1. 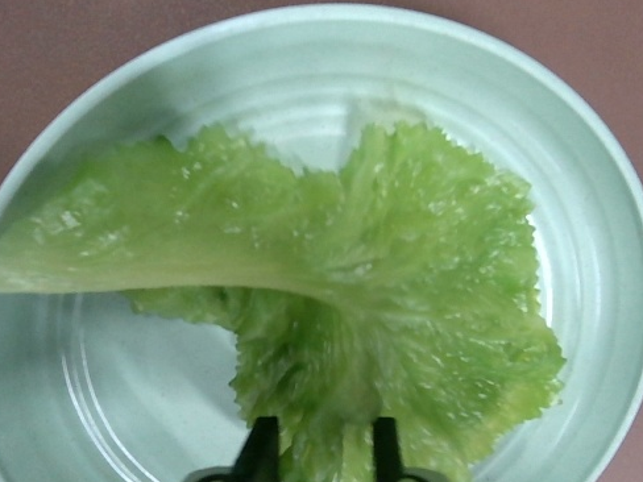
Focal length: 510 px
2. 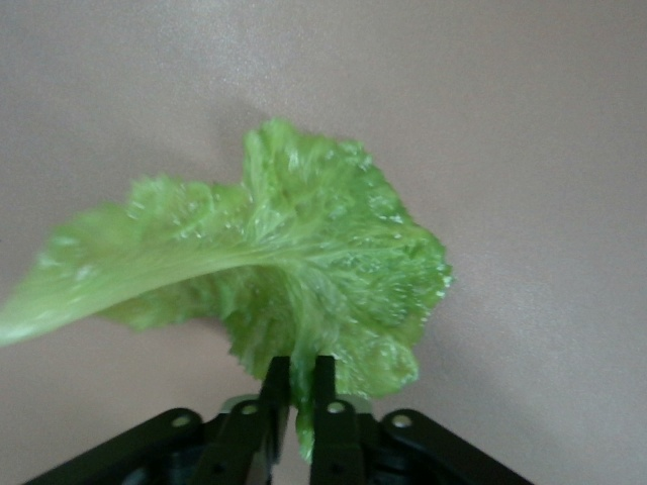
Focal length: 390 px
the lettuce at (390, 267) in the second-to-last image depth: 136 millimetres
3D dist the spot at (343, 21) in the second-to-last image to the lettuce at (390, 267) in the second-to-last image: 61 millimetres
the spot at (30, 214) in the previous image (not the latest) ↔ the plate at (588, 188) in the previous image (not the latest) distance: 146 millimetres
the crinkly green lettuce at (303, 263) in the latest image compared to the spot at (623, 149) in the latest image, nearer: The crinkly green lettuce at (303, 263) in the latest image
